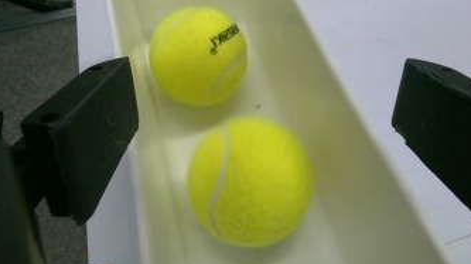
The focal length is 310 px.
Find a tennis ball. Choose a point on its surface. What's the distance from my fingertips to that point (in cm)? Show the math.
Where the fingertips would meet: at (259, 87), depth ≈ 10.8 cm
Tennis ball: at (251, 174), depth ≈ 15.0 cm
Forward = object depth − fingertip depth = 15.0 − 10.8 = 4.2 cm
Right of the fingertips ≈ -0.2 cm
Down from the fingertips ≈ 4.1 cm
Total distance = √(forward² + right² + down²) = √(4.2² + (-0.2)² + 4.1²) = 5.9 cm
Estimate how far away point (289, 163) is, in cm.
15.7
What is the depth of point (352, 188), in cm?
14.8
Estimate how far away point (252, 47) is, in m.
0.253
